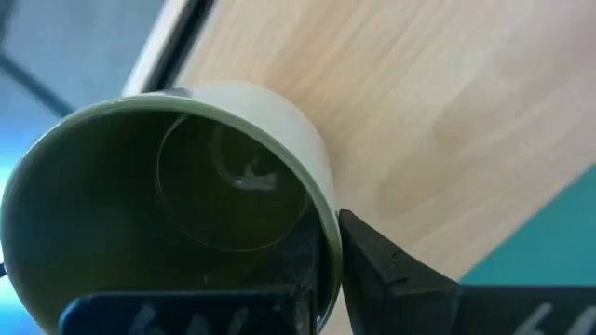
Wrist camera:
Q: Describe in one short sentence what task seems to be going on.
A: A gripper seems to be grasping a cup by its rim.
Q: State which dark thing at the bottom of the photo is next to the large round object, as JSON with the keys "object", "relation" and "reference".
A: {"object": "black gripper", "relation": "next to", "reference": "green cup"}
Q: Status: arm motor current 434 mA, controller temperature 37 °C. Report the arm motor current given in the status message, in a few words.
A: 434 mA
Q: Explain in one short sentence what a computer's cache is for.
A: A cache keeps frequently used data close at hand so it can be accessed faster.
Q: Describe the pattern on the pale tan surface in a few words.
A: Faint light wood grain
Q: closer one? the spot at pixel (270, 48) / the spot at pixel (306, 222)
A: The spot at pixel (306, 222)
